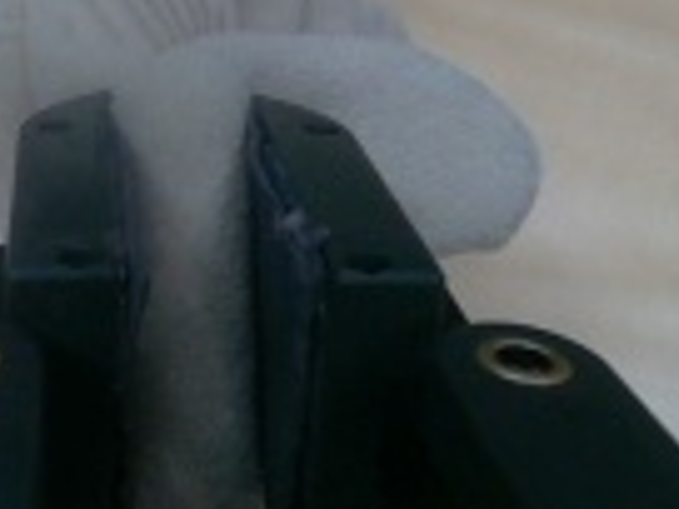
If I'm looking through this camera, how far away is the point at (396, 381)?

The depth is 8.2cm.

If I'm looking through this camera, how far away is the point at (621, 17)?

The depth is 23.2cm.

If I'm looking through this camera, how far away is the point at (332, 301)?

The depth is 7.9cm.

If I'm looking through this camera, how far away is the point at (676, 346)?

The depth is 19.7cm.

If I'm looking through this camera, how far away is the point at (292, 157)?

The depth is 9.6cm.

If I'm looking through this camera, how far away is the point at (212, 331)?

The depth is 9.8cm.

